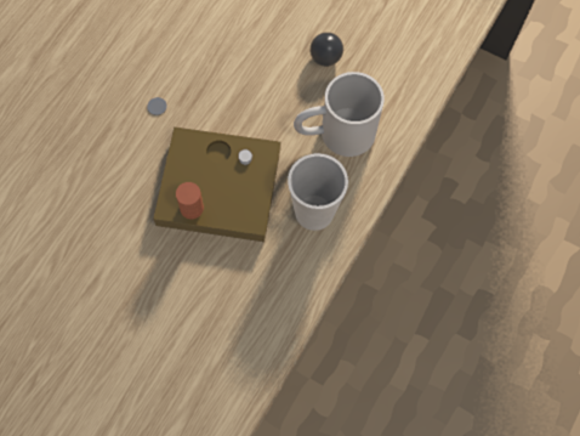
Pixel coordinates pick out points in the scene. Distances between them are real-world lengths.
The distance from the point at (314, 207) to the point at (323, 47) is 23.9 centimeters.
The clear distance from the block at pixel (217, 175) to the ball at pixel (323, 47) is 12.0 centimeters.
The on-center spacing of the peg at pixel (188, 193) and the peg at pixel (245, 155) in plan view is 8.9 centimeters.
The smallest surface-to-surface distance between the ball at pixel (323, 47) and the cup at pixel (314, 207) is 16.5 centimeters.
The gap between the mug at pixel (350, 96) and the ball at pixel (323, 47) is 5.3 centimeters.
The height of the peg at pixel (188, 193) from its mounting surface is 4.5 centimeters.
